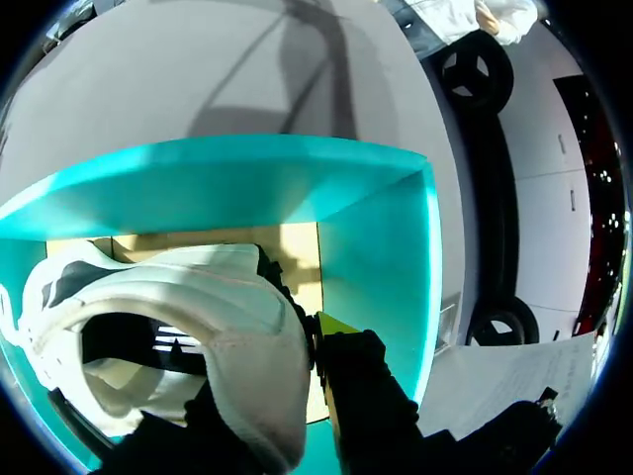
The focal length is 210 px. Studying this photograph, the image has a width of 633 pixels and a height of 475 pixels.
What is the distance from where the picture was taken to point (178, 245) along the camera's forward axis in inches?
6.51

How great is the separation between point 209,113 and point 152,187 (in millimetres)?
166

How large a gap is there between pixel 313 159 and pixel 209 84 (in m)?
0.219

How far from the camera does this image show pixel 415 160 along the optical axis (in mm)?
76

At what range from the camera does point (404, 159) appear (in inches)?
2.92

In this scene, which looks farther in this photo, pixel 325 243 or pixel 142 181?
pixel 325 243

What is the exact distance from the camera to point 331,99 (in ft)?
0.720

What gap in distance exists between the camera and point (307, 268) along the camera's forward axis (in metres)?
0.204

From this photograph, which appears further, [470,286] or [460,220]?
[470,286]

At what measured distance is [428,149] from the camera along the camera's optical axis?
0.272 metres

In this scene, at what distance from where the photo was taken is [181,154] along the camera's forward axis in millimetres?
50

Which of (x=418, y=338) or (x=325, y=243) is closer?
(x=418, y=338)

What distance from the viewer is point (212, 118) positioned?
176 millimetres

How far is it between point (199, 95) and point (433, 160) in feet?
1.112

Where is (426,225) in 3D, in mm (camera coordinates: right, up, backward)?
(51, 5, -81)

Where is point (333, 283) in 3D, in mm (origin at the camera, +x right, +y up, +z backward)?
(21, -41, -180)

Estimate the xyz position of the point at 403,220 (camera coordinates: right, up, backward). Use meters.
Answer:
(0.046, 0.008, -0.095)

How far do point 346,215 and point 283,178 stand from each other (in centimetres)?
8.0

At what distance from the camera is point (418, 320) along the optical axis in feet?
0.280

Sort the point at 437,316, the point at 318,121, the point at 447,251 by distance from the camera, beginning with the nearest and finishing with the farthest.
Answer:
the point at 437,316, the point at 318,121, the point at 447,251

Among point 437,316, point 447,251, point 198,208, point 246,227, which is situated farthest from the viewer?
point 447,251

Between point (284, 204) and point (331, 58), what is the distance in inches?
10.40

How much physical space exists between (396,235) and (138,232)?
0.196m
